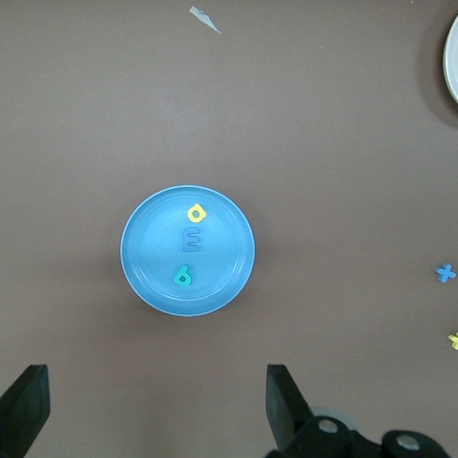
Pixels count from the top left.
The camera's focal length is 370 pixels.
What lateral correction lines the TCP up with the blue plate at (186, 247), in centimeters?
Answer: 1.6 right
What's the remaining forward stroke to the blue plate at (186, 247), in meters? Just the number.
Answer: 0.399
